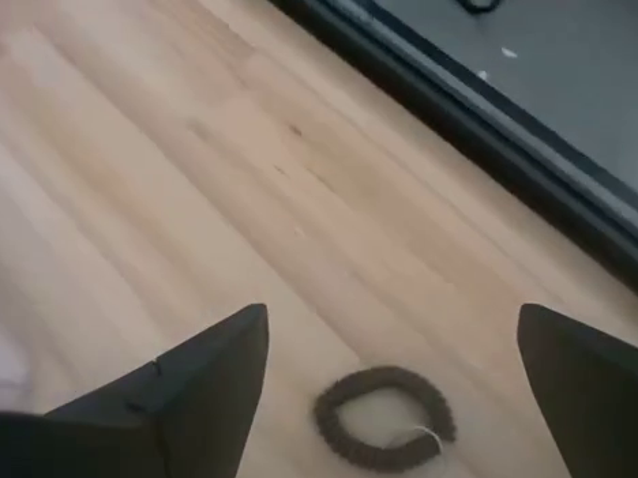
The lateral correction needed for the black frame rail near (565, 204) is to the right.
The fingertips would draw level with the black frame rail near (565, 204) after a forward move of 14.3 cm.
